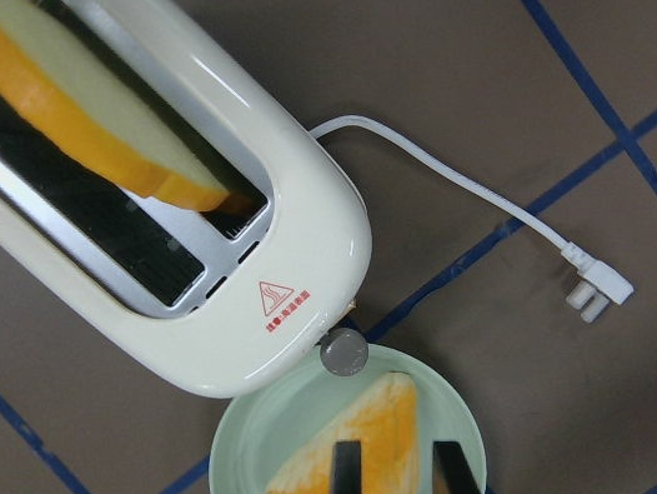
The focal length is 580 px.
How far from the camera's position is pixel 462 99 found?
0.401 meters

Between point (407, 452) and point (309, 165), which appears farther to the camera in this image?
point (407, 452)

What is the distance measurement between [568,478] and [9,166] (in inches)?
16.46

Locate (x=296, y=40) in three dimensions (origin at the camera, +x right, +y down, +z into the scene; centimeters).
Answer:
(-2.1, -14.0, 40.0)

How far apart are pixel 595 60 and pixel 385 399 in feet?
0.895

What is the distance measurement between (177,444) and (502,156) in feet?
1.033

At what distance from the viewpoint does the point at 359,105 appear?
403 millimetres

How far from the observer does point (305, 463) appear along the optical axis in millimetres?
392

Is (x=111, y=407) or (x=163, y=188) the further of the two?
(x=111, y=407)

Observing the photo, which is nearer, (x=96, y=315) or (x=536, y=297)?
(x=96, y=315)

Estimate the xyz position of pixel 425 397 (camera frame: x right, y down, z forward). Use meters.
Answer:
(0.070, 0.108, 0.413)

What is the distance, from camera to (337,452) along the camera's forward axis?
5.69 inches

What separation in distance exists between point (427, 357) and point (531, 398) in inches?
3.30

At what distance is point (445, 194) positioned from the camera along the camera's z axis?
1.338 feet

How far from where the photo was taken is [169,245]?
0.312 metres

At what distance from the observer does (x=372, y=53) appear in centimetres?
40.0

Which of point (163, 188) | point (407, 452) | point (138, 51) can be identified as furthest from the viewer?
point (407, 452)

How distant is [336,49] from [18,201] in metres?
0.229

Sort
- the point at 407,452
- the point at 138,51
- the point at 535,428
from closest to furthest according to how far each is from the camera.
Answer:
the point at 138,51 → the point at 407,452 → the point at 535,428

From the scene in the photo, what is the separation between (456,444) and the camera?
0.479 feet

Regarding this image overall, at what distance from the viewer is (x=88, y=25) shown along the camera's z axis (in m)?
0.253

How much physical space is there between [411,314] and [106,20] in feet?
0.879

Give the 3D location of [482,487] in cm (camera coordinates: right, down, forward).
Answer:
(10.9, 17.0, 40.1)
